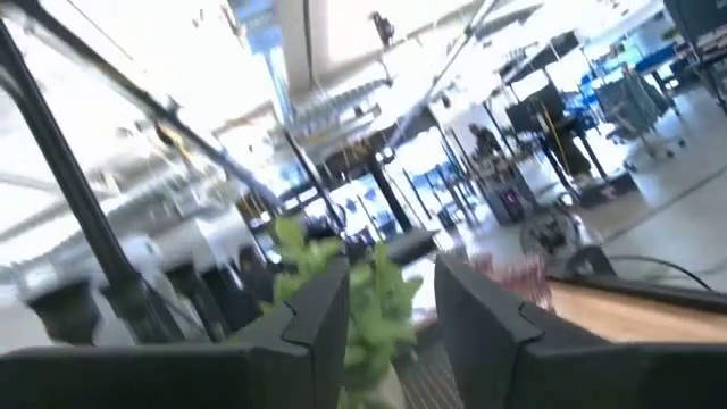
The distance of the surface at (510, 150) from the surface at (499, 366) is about 484.1 centimeters.
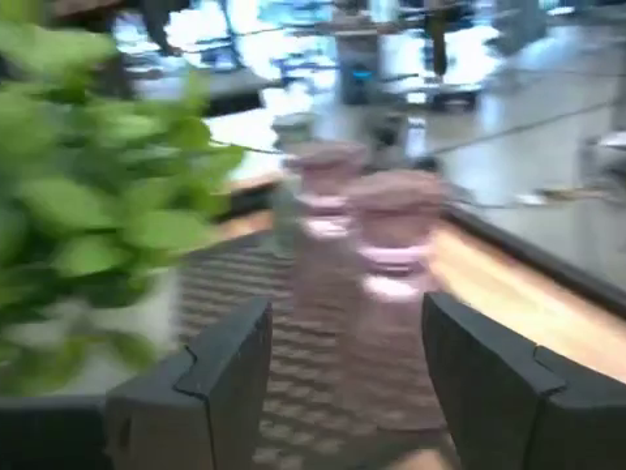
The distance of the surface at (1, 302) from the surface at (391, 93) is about 457.3 centimeters.
